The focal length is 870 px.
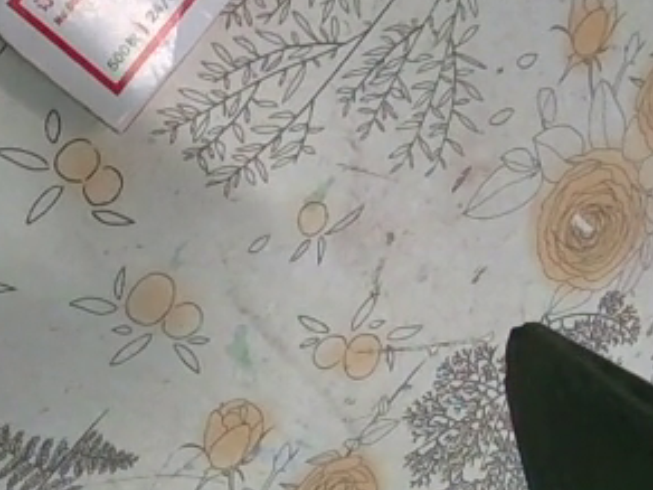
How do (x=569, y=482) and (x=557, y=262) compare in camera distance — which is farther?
(x=557, y=262)

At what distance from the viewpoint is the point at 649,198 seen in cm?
26.0

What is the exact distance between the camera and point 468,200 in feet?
0.76

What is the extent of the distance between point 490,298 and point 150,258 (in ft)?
0.32

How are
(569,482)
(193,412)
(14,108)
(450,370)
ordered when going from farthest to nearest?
(450,370) → (193,412) → (14,108) → (569,482)

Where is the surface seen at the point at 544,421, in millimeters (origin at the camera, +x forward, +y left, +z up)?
(133, -32, -26)

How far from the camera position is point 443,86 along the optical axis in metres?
0.22

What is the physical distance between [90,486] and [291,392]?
0.179 feet

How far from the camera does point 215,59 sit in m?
0.19

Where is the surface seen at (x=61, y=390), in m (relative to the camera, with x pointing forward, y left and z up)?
(0.194, 0.060, -0.033)

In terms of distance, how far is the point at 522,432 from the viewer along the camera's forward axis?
0.14m

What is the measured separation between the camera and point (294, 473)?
0.23 m

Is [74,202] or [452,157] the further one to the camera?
[452,157]

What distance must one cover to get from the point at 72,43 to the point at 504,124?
116 millimetres

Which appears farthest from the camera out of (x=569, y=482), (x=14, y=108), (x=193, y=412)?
(x=193, y=412)

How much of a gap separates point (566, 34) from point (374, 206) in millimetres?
68

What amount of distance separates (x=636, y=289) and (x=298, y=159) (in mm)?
124

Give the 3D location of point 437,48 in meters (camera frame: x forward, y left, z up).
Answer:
(0.212, -0.026, 0.048)

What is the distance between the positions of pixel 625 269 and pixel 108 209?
6.18 inches

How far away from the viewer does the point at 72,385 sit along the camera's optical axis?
7.66 inches

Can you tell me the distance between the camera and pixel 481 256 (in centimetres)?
23.8

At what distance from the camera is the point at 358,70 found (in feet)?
0.67

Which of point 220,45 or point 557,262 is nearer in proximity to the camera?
point 220,45
